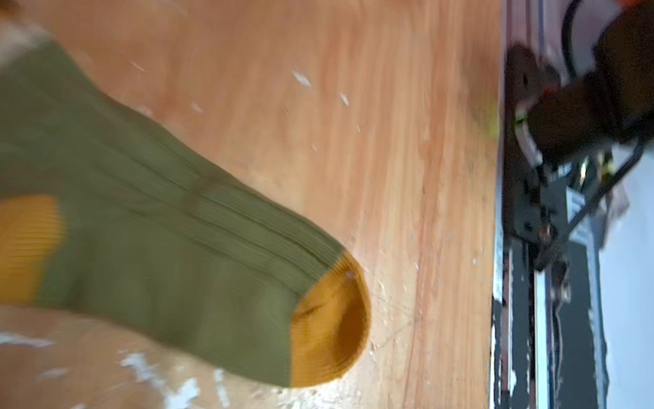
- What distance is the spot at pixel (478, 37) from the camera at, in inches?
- Approximately 13.3 inches.
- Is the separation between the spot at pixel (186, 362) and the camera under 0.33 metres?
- Yes.
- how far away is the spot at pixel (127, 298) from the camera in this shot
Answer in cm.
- Approximately 15.7 centimetres.
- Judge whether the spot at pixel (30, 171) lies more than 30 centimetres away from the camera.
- No.
